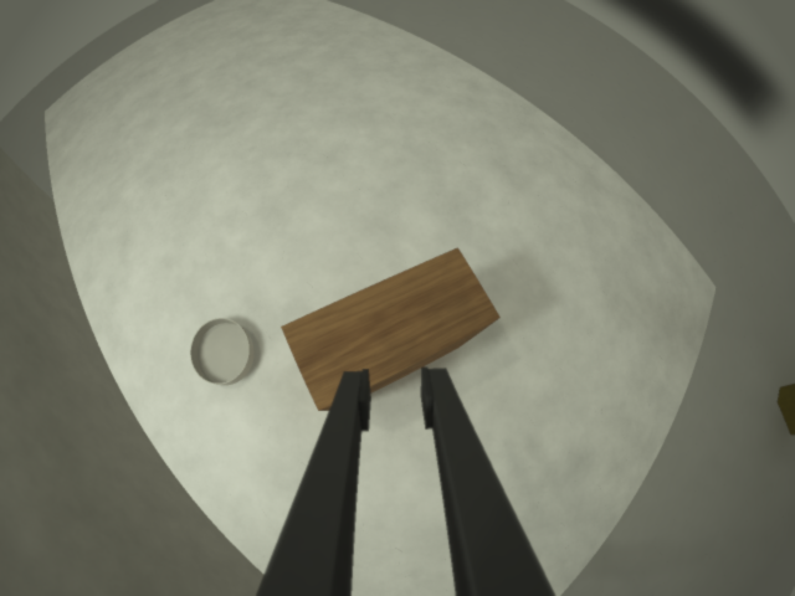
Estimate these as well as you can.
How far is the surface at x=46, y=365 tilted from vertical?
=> 0°
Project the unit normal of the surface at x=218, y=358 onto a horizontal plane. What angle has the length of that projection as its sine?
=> 0°
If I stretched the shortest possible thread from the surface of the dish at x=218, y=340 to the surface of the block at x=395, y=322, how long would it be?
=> 6.7 cm
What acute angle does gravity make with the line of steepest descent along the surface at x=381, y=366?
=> 90°
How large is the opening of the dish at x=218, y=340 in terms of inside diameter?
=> 7.8 cm
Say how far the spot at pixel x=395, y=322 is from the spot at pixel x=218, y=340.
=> 24.8 cm
